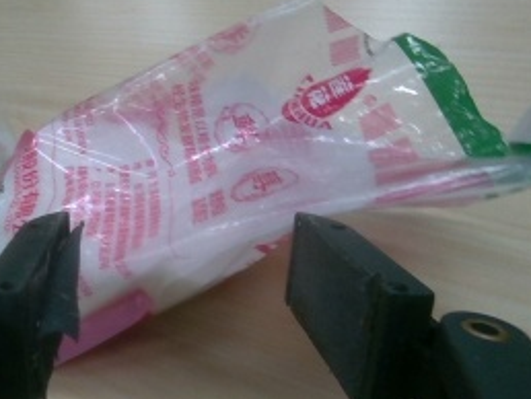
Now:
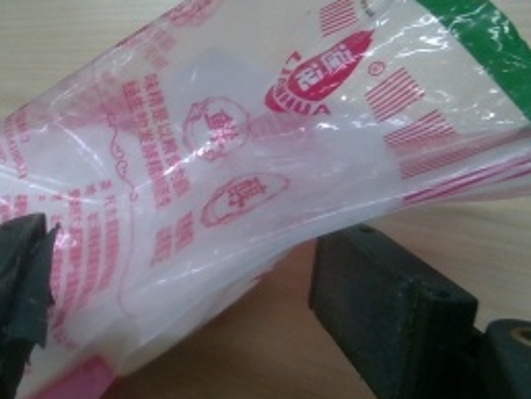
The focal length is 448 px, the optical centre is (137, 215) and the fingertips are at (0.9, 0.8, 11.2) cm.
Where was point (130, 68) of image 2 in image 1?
[177, 77]
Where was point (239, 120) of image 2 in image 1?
[260, 123]
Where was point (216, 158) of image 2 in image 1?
[240, 151]
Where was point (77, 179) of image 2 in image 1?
[127, 157]
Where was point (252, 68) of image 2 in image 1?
[273, 85]
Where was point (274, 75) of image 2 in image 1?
[291, 91]
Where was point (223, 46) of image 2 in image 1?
[252, 66]
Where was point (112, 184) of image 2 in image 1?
[154, 162]
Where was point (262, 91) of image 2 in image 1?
[280, 103]
